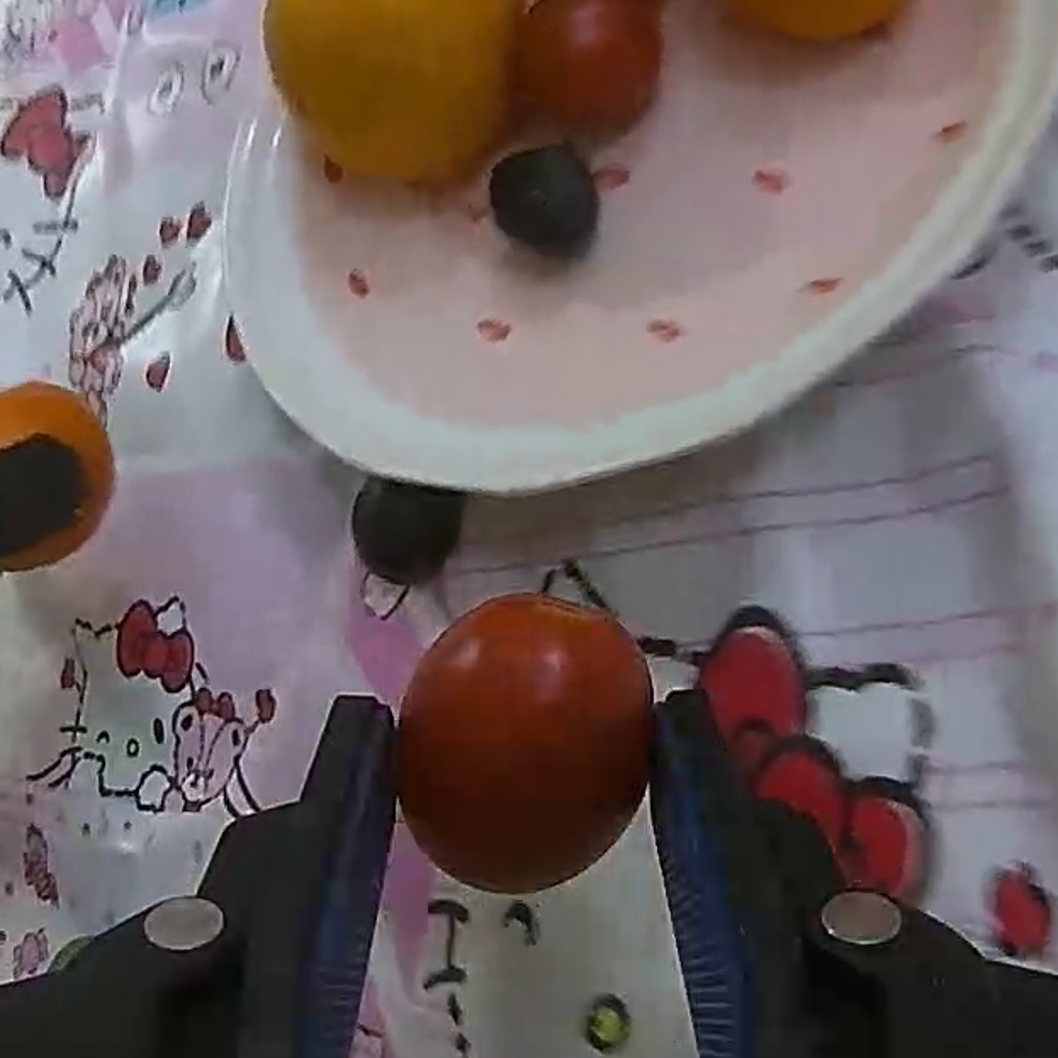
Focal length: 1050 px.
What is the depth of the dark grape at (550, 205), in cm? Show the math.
Physical span ≈ 2.2 cm
Edge pixels: (493, 217), (598, 196)
Apparent span = sqrt((598 - 493)^2 + (217 - 196)^2) = 107 px
Distance from the camera = focal length * physical span / apparent span = 1050 * 2.2 / 107 = 21.6 cm
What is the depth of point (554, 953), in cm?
17.0
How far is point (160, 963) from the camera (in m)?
0.070
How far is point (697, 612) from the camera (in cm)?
17.7
